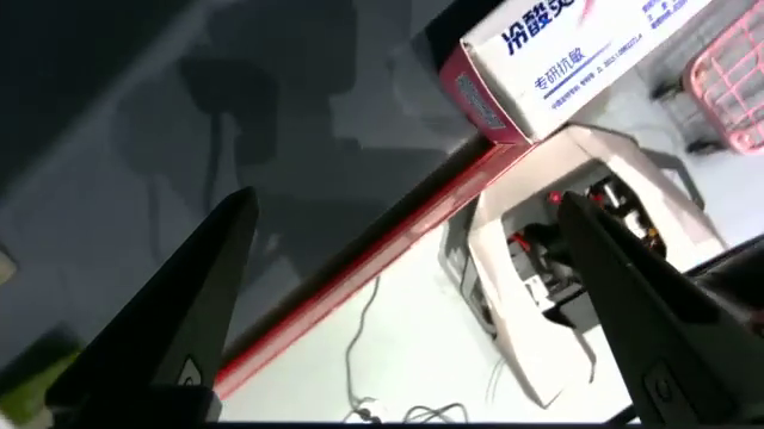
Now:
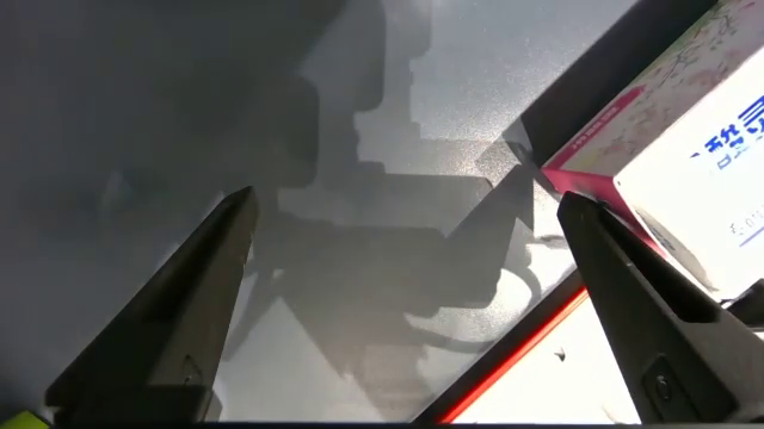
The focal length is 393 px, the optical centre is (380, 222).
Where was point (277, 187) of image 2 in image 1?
[234, 28]
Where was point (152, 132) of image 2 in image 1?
out of view
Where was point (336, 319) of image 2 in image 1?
[272, 156]
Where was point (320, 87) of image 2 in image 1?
out of view
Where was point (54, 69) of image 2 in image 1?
out of view
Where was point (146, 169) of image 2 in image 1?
out of view
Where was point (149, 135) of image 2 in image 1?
out of view
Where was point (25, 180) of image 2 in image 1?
out of view
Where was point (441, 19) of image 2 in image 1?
out of view
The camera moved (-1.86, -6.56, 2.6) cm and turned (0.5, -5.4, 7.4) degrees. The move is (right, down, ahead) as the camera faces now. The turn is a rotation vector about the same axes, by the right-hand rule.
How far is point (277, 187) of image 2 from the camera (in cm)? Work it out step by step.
In image 1: (234, 28)
Lens distortion: small
With the camera's turn undone = (234, 28) rotated by (-0.5, 5.4, -7.4) degrees = (253, 56)
Parallax in y = 56 - 187 = -131 px
Pixels from centre = 56 - 222 = -166 px
Depth = (focal length × move down - pixels from centre × move ahead) / parallax = (393 × (-6.56) - (-166) × 2.6) / (-131) = (-2578.08 - (-431.6)) / (-131) = -2146.48 / (-131) = 16.4 cm
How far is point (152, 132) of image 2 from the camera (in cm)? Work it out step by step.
In image 1: out of view, so can't triangulate
Estimated depth ≈ 16.0 cm
